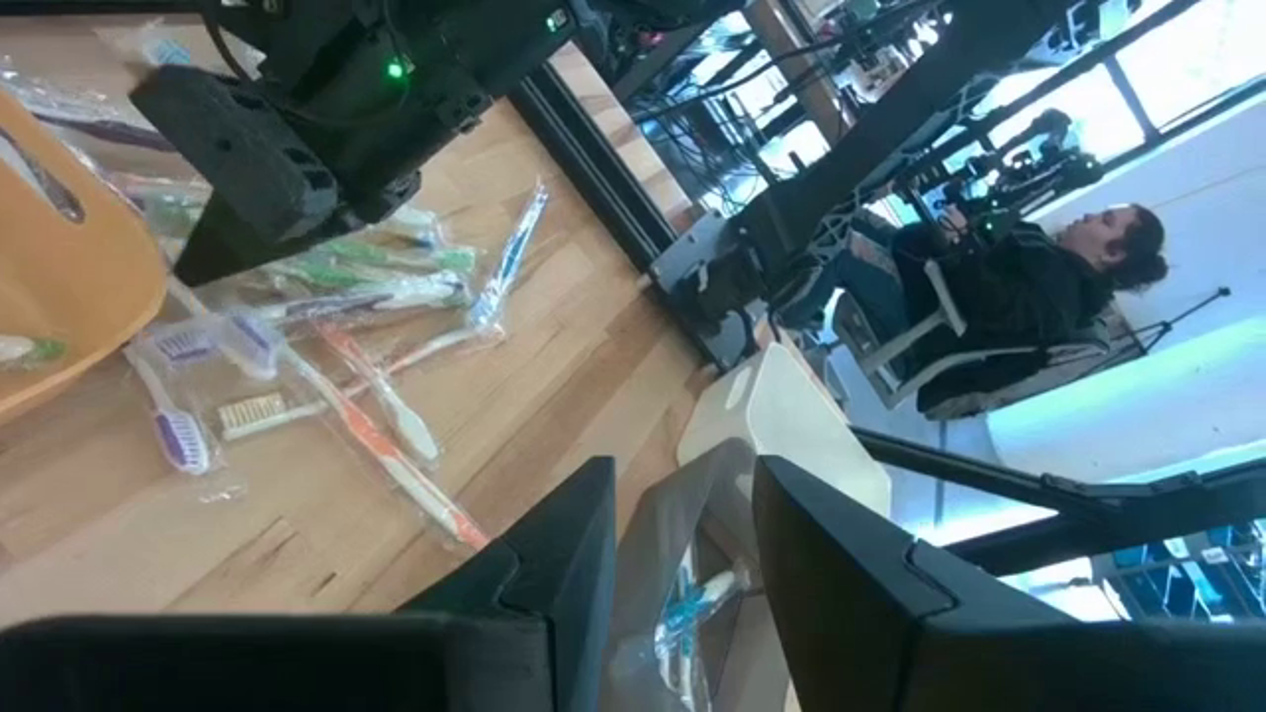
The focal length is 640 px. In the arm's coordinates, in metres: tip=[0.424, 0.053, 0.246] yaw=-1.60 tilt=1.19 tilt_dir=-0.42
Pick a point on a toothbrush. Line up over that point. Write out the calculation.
Toothbrush: at (410, 428)
Where the gripper would land: (225, 704)
Offset right in the picture ≈ 0.042 m
Offset up in the picture ≈ 0.146 m
Picture right, in the arm's axes = (cos(yaw), sin(yaw)) = (cos(-1.60), sin(-1.60)) = (-0.029, -1.000)
Picture up, in the arm's axes = (-sin(yaw), cos(yaw)) = (1.000, -0.029)
Move = offset right × picture right + offset up × picture up = 0.042 × (-0.029, -1.000) + 0.146 × (1.000, -0.029) = (0.145, -0.046) m
Target = tip + move = (0.424, 0.053) + (0.145, -0.046) = (0.569, 0.007) m
Length of the move = √(0.145² + (-0.046)²) = 0.152 m
Already lined up (within 0.02 m)? 0.152 ≥ 0.02, so no
